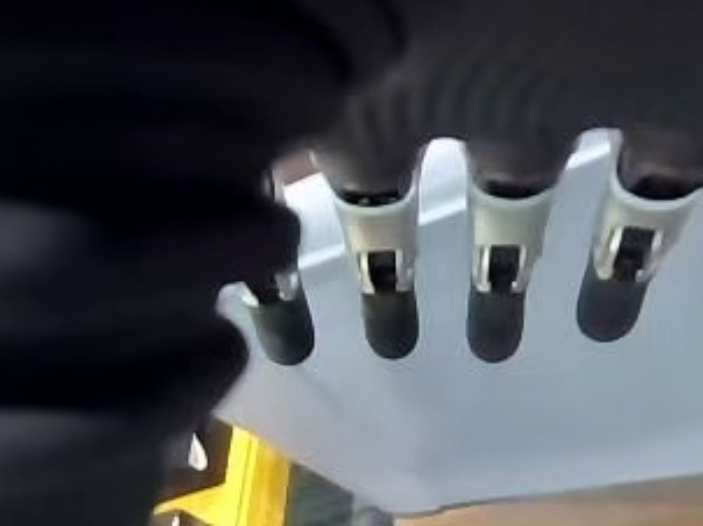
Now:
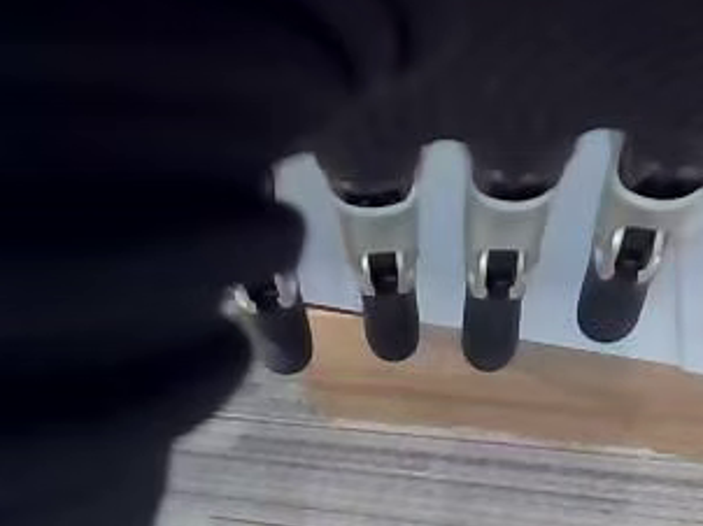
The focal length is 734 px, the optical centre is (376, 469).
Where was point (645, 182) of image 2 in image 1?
on the gripper
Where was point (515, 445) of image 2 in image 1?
out of view
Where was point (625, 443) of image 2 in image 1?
out of view
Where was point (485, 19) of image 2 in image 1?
on the gripper
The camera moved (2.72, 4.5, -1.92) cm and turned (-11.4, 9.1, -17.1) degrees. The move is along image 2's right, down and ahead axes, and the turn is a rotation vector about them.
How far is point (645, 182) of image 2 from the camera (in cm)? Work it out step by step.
In image 1: it moves with the camera, so can't triangulate
Depth ≈ 10.7 cm
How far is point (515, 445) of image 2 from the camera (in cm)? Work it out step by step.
In image 1: out of view, so can't triangulate
Depth ≈ 67.7 cm
